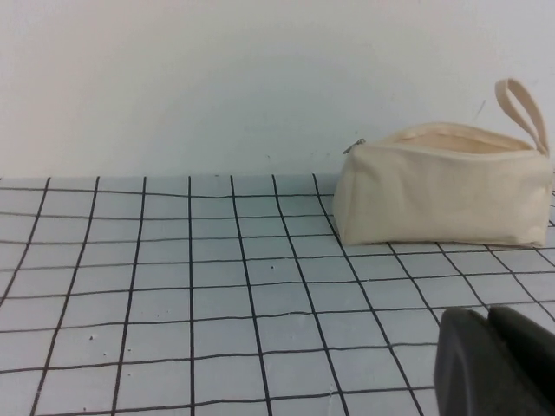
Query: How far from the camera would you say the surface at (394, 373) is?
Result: 369 mm
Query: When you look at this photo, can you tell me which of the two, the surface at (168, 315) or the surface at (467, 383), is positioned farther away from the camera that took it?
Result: The surface at (168, 315)
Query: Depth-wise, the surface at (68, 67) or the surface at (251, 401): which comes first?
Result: The surface at (251, 401)
